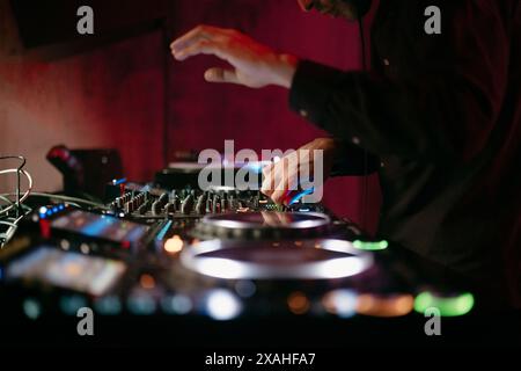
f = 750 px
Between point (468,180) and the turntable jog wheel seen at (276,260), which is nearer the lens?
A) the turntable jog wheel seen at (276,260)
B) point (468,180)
A)
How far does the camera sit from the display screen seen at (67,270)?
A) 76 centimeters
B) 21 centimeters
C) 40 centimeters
A)
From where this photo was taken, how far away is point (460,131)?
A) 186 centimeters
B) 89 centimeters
B)
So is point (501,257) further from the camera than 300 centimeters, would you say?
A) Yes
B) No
B)
